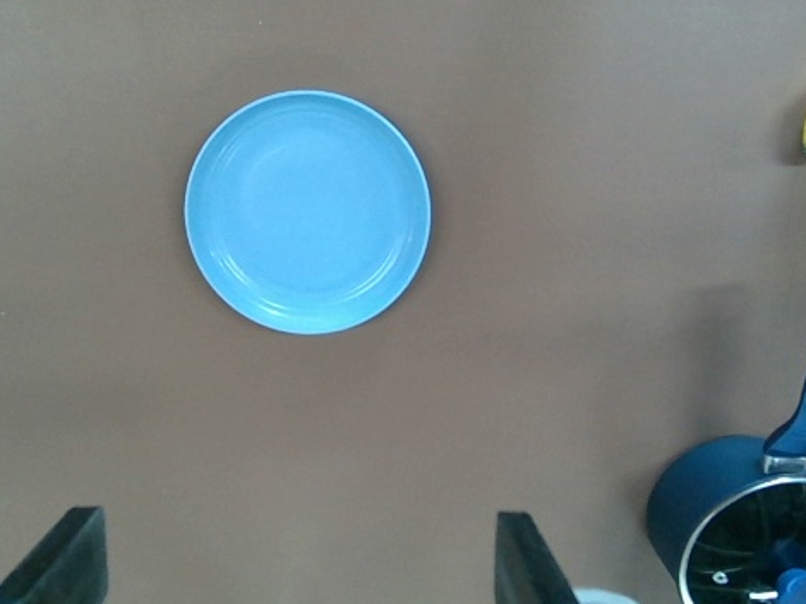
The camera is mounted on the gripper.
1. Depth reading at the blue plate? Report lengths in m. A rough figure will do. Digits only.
0.55
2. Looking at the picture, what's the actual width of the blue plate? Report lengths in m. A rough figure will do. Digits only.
0.20
